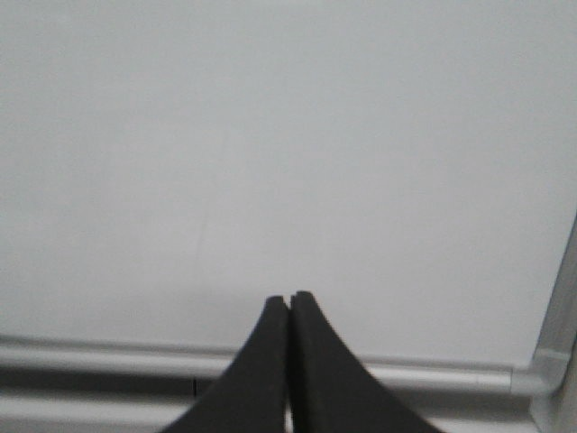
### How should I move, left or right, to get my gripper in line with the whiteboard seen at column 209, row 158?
left

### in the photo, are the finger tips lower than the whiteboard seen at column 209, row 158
yes

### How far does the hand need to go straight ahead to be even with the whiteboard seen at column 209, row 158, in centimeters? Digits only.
12.5

